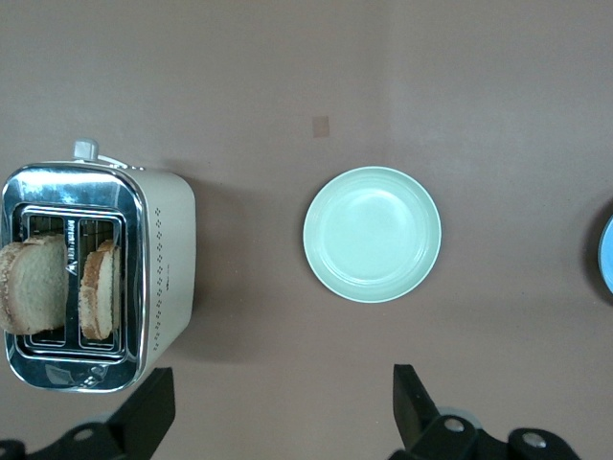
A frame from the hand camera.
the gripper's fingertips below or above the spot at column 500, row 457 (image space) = above
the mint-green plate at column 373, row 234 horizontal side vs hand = right
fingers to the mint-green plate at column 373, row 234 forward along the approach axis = 39.0 centimeters
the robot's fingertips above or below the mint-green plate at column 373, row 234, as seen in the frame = below
